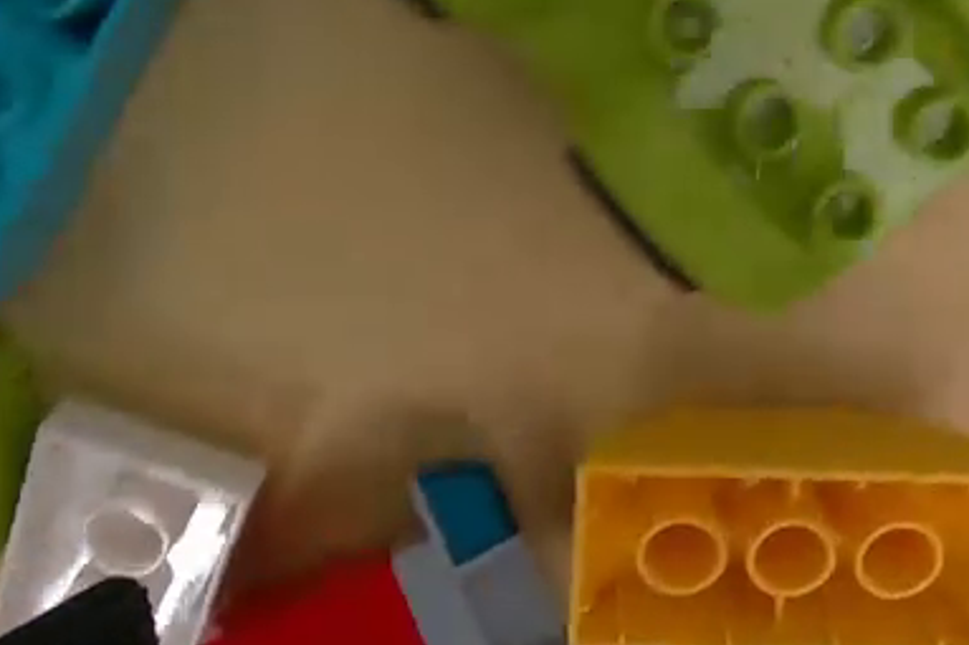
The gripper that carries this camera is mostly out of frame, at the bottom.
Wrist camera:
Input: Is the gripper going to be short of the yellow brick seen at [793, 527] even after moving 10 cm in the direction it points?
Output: no
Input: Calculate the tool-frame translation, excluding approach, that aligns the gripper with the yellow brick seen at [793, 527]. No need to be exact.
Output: 3 cm to the right, 3 cm down
